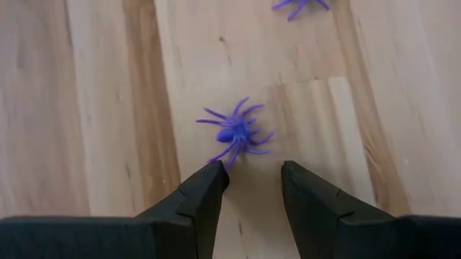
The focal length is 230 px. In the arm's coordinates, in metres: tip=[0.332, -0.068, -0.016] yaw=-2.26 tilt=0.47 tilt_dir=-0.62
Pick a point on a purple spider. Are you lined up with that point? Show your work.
Purple spider: pixel (237, 133)
Going straight down, the gripper lands at: (253, 172)
Error right in the picture ≈ -0.007 m
Error up in the picture ≈ 0.018 m
Picture right, in the arm's axes = (cos(yaw), sin(yaw)) = (cos(-2.26), sin(-2.26)) = (-0.636, -0.772)
Picture up, in the arm's axes = (-sin(yaw), cos(yaw)) = (0.772, -0.636)
Move = error right × picture right + error up × picture up = -0.007 × (-0.636, -0.772) + 0.018 × (0.772, -0.636) = (0.018, -0.006) m
New position = tip + move = (0.332, -0.068) + (0.018, -0.006) = (0.350, -0.074) m
Distance to move = √(0.018² + (-0.006)²) = 0.019 m
Lined up (within 0.02 m)? 0.019 < 0.02, so yes
